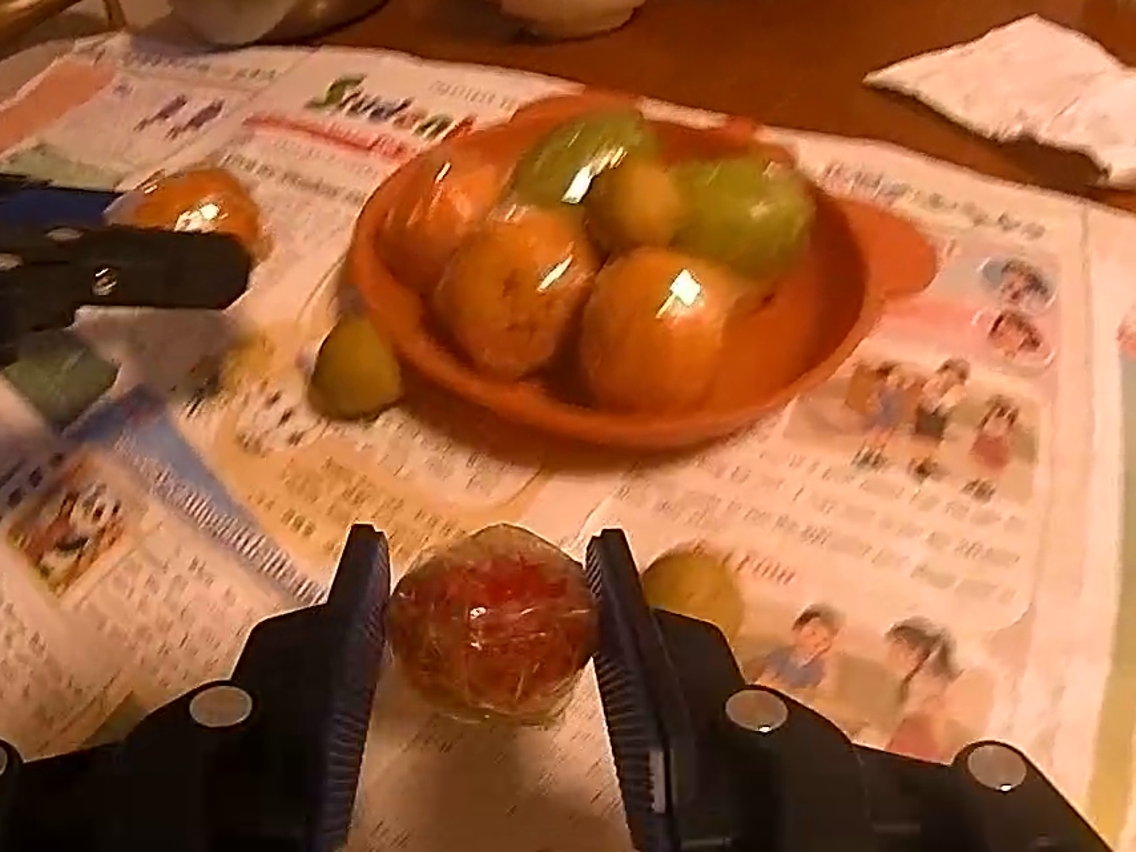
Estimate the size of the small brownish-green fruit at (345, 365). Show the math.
Physical size ~ 2.4 cm
Edge pixels: (328, 335), (374, 413)
Size in the image = sqrt((374 - 328)**2 + (413 - 335)**2) = 91 px
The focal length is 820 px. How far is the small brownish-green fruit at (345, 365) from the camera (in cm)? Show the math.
Depth = focal length * physical size / size in the image = 820 * 2.4 / 91 = 21.6 cm
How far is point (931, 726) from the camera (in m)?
0.14
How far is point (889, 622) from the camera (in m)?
0.15
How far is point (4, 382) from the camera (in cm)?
25.9
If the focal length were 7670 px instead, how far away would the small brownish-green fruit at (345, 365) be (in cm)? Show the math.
Depth = focal length * physical size / size in the image = 7670 * 2.4 / 91 = 202.3 cm
